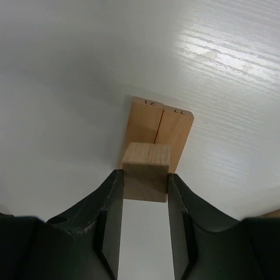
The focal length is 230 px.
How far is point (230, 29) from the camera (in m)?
0.16
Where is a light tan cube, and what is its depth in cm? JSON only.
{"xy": [145, 172], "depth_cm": 14.0}
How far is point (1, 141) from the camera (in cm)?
20.6
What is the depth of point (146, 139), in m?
0.18
